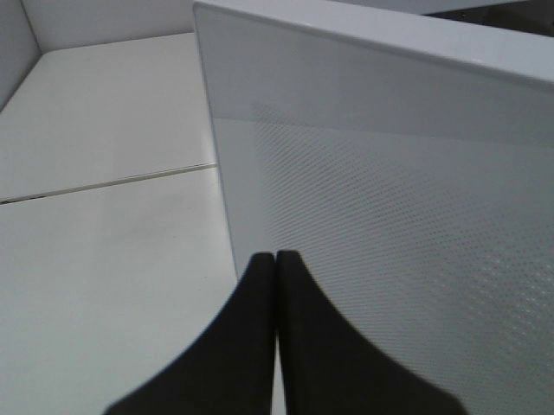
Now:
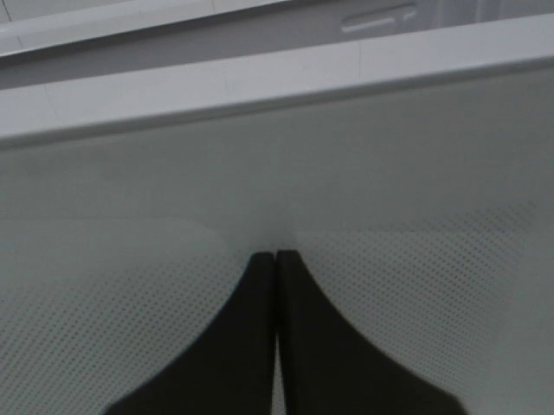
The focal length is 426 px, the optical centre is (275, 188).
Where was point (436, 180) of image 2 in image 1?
out of view
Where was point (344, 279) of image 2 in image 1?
out of view
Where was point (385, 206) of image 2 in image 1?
out of view
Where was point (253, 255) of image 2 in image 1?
moved
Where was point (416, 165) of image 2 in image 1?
out of view
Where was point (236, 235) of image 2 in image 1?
out of view
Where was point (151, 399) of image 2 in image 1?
on the gripper
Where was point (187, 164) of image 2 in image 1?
out of view
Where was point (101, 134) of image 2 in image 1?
out of view
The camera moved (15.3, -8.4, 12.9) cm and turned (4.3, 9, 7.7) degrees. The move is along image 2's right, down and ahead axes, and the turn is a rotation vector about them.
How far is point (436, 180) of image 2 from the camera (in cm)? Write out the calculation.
Match in image 1: out of view, so can't triangulate
Depth ≈ 11.7 cm
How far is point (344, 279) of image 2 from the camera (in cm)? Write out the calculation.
Match in image 1: out of view, so can't triangulate
Depth ≈ 12.9 cm
